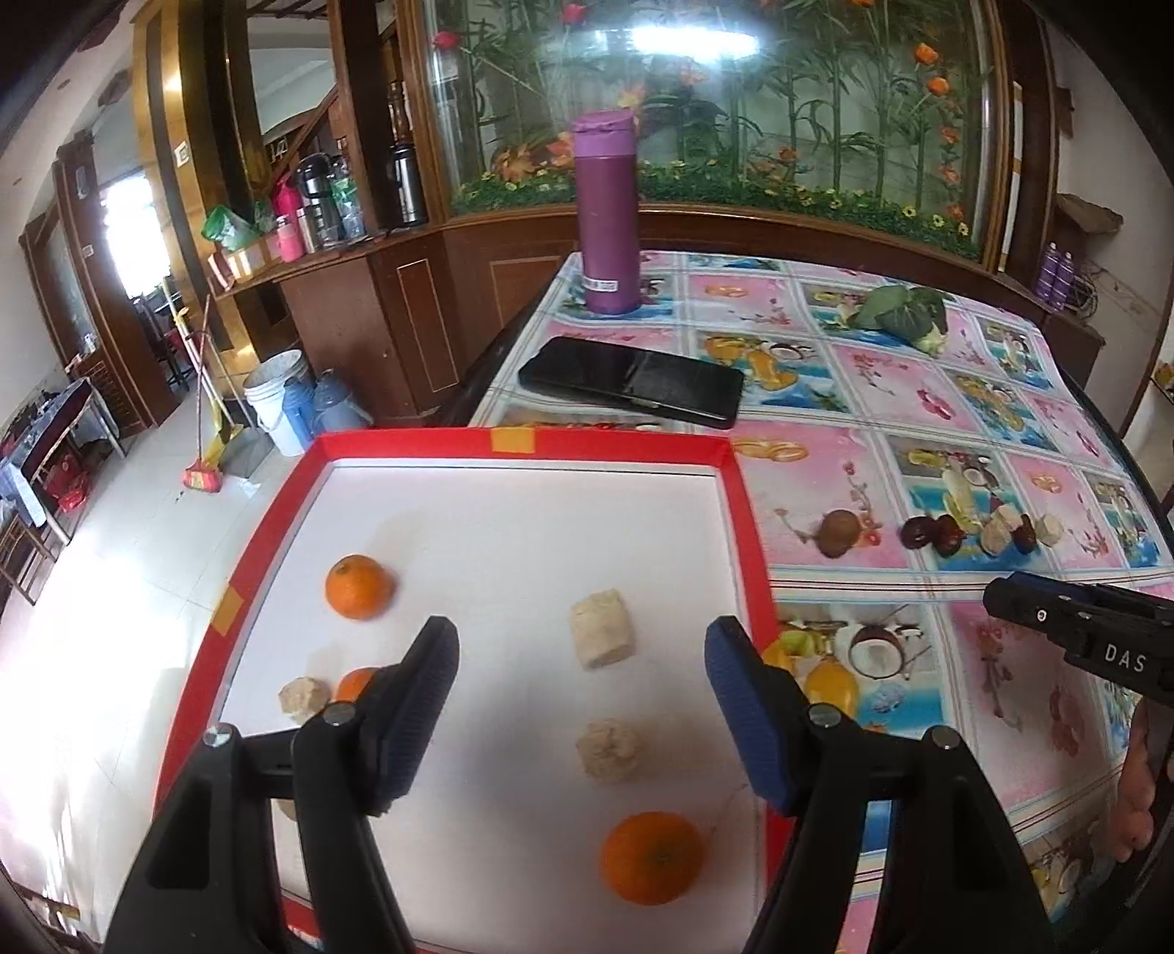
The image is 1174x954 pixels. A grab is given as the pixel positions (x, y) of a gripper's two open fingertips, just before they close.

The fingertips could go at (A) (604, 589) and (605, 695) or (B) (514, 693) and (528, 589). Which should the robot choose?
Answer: A

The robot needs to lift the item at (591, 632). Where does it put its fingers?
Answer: [[547, 650], [650, 627]]

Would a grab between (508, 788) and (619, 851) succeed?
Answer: No

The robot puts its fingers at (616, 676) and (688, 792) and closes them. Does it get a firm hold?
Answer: No

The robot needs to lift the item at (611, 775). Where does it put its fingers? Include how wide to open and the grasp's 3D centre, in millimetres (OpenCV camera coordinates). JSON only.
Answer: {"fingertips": [[550, 746], [666, 762]], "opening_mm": 44, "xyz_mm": [10, 94, 151]}

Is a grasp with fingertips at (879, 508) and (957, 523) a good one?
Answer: No

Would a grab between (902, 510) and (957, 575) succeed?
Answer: Yes

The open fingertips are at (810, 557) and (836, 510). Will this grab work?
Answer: Yes

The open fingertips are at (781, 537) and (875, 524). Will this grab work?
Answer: Yes

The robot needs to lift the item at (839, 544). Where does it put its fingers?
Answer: [[803, 517], [867, 560]]

